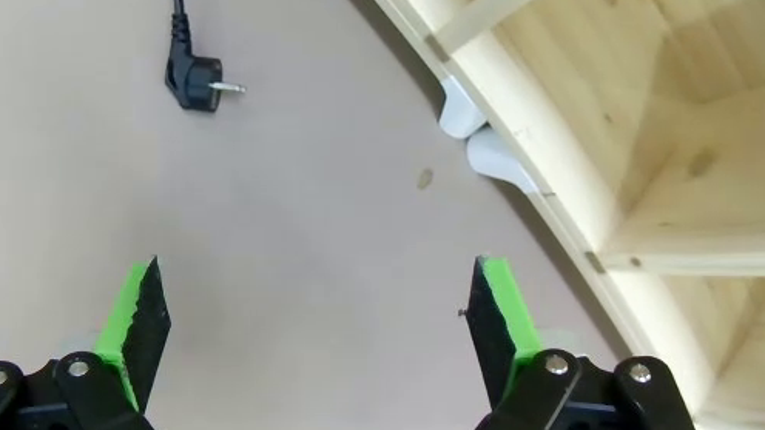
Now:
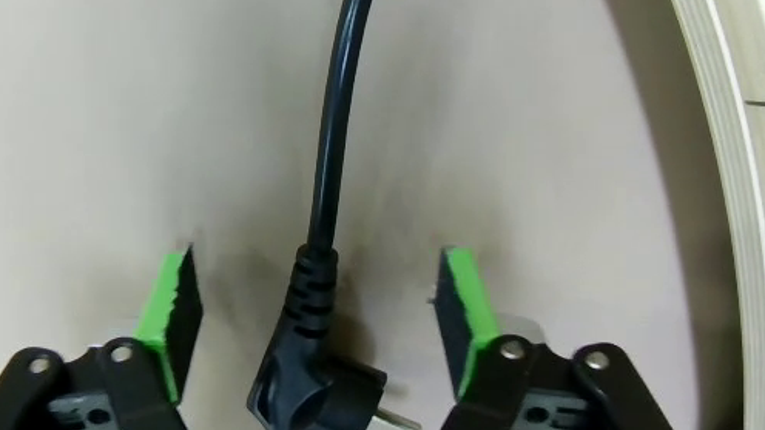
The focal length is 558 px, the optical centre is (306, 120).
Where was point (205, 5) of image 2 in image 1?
out of view
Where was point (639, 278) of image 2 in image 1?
[336, 20]
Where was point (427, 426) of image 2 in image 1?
[255, 106]
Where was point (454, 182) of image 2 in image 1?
out of view
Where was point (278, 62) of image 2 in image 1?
out of view
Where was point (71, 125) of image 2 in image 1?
[73, 7]
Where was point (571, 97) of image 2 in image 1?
out of view
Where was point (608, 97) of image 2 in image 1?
out of view
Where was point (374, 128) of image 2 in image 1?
out of view
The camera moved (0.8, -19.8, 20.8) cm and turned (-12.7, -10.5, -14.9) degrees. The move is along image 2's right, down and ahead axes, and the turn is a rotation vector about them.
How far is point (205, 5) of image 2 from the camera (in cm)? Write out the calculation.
Match in image 1: out of view, so can't triangulate
Estimated depth ≈ 15.8 cm
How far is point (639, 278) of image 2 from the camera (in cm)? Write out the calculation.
Match in image 1: (336, 20)
Lens distortion: too large to triangulate
Estimated depth ≈ 16.5 cm
